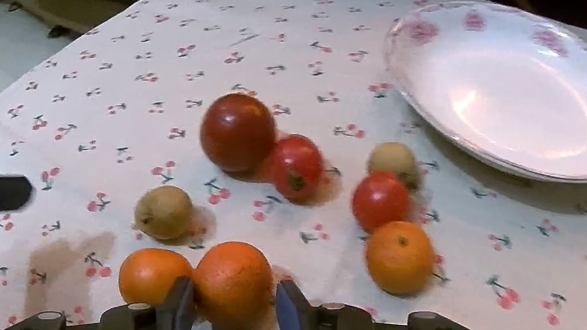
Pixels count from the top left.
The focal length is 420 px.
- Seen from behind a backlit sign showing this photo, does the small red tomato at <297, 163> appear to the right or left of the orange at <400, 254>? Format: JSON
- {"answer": "right"}
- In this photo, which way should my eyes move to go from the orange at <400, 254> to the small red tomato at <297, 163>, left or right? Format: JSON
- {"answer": "left"}
